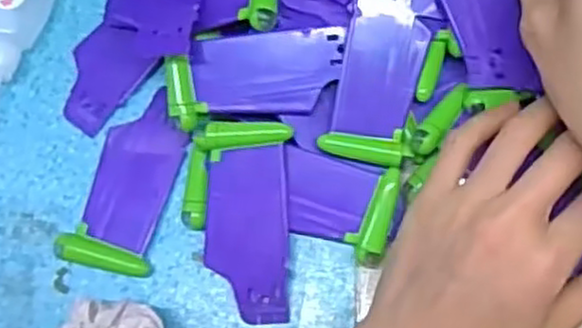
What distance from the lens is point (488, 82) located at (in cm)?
32.1

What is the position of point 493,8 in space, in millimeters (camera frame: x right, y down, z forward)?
(93, -72, 326)

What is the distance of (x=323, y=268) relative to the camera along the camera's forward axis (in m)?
0.34

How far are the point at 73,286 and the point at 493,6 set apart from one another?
23.3 cm

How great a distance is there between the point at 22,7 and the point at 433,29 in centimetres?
20.1

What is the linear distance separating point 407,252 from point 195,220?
0.10m

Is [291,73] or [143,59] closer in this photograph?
[291,73]

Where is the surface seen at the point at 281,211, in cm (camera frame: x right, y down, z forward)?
(-0.3, 2.1, 33.7)

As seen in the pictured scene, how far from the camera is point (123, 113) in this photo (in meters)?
0.37

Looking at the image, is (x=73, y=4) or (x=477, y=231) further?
(x=73, y=4)

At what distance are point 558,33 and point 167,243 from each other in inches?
7.93

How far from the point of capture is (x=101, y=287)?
1.171 feet

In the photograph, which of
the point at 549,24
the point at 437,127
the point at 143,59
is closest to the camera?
the point at 549,24

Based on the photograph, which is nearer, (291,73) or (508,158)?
(508,158)

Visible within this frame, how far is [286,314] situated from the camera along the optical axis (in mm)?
341

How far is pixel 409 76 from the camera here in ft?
1.09

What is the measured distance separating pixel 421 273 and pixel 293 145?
3.37 inches

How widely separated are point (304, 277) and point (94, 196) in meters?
0.11

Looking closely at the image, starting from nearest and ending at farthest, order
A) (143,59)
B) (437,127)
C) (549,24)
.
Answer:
1. (549,24)
2. (437,127)
3. (143,59)

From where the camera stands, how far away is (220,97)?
344mm

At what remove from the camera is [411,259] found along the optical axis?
1.005ft

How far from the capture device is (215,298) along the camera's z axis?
0.35m

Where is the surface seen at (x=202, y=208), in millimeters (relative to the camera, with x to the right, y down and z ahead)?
(-39, 20, 346)
